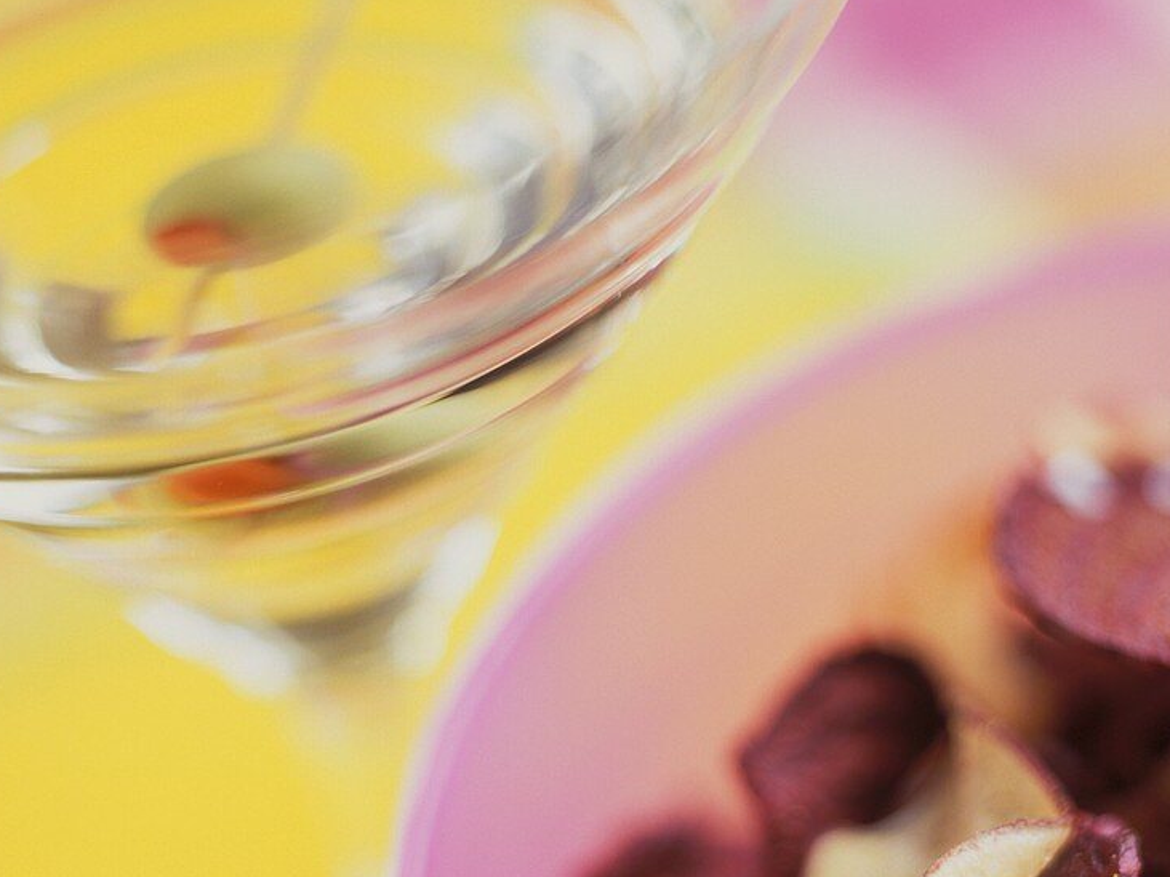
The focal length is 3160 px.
**depth of point x=402, y=13 relative to point x=104, y=448, how much more
[cm]**
9.4 cm

**What's the range from the camera to the green olive in cm?**
35.4 cm

**Where along the depth axis is point x=48, y=288, counting from the camera in cm?**
34.6 cm

**How far is the green olive @ x=248, y=205 to point x=104, y=448 in cm?**
8.0 cm

